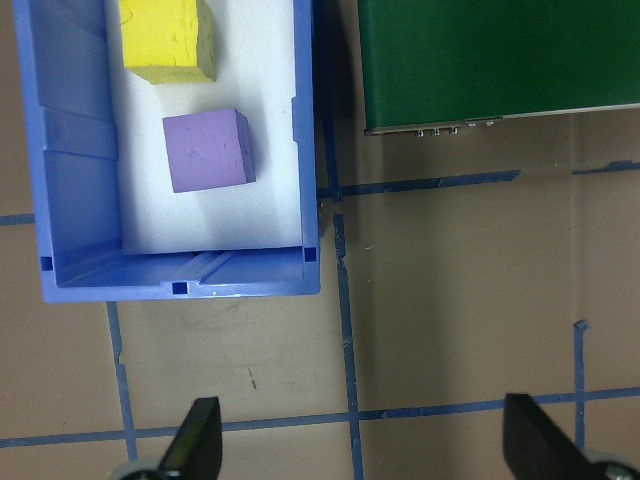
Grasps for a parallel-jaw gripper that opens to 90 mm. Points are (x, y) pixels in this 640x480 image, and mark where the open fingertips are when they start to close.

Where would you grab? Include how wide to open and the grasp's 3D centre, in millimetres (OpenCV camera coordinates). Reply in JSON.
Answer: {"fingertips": [[165, 156], [261, 148]], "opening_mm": 83, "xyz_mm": [-95, -76, 398]}

